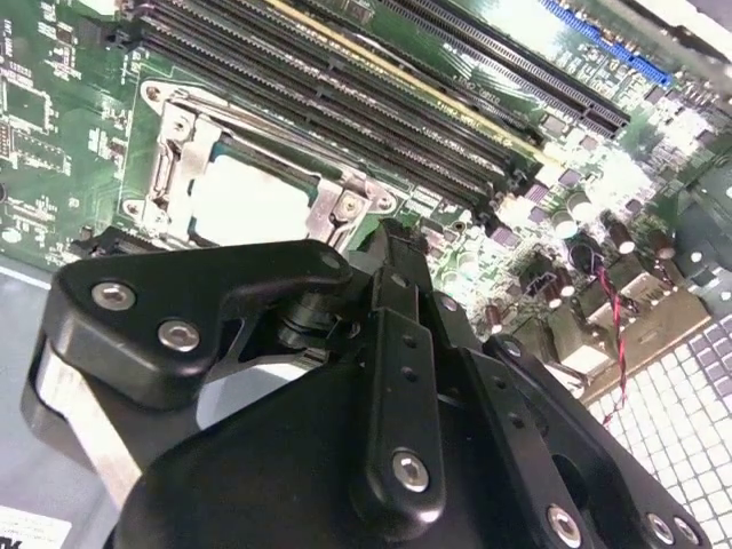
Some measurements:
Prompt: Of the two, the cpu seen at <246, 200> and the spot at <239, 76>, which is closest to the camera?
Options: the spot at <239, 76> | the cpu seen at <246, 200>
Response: the spot at <239, 76>

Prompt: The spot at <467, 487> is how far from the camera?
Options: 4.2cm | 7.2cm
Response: 7.2cm

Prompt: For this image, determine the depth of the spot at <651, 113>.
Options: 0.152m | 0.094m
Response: 0.152m

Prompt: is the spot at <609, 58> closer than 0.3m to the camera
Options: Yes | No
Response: Yes

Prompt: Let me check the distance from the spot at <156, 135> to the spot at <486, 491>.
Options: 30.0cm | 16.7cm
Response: 16.7cm

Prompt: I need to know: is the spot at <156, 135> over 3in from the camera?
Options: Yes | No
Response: Yes

